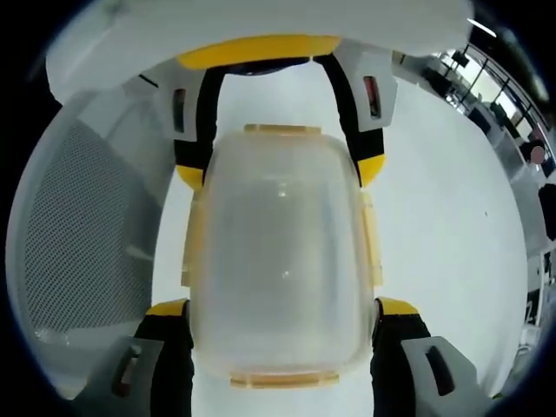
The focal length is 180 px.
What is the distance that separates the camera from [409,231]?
184 mm

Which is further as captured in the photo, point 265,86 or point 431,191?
point 265,86

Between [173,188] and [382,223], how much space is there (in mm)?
247

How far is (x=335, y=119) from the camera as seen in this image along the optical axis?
248 mm

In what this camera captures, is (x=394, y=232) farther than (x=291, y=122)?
No

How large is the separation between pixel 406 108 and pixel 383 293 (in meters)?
0.41

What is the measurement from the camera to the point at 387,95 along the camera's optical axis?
6.5cm

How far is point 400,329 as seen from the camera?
0.199 ft

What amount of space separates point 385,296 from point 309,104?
0.29 meters

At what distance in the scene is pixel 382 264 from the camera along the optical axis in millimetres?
168

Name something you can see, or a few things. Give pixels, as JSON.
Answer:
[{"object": "white tabletop", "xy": [443, 234]}]

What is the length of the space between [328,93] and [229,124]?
0.641 ft

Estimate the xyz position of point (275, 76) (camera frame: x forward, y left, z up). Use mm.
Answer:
(297, 10, 280)

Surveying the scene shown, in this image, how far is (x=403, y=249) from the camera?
0.17 metres

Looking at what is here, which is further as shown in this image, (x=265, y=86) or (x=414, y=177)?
(x=265, y=86)

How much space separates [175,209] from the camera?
18.1 centimetres

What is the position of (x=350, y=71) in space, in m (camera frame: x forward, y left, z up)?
(0.058, -0.031, 0.063)

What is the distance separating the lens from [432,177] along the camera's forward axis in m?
0.22
